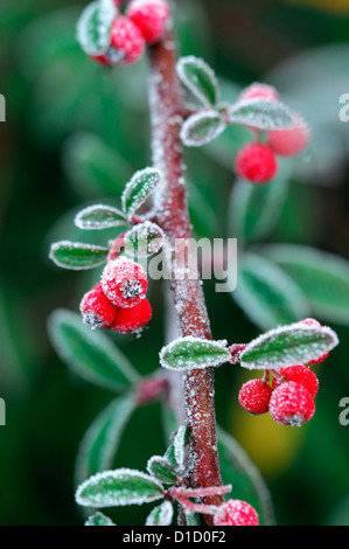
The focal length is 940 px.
camera range to the brown branch - 6in
depth reading for the frost-covered berry near (124,282) - 5in
depth reading for the cluster of red berries near (284,393) - 5in
